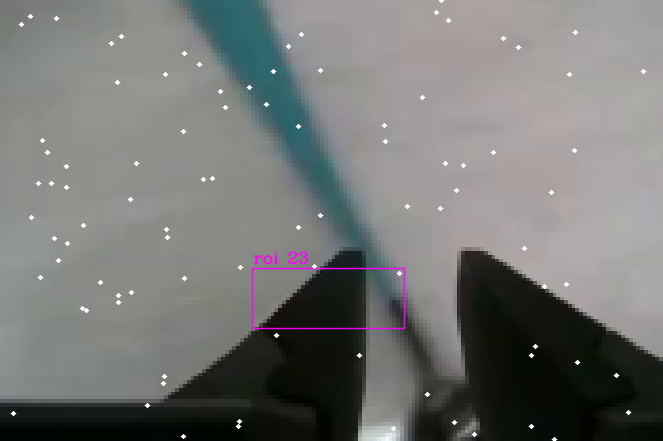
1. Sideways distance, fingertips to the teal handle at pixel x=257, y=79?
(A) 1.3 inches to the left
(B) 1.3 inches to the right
(A) 1.3 inches to the left
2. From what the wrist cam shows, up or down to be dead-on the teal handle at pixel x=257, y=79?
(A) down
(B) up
(B) up
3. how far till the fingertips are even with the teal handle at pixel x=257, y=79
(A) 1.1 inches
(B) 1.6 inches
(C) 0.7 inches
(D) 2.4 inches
(D) 2.4 inches
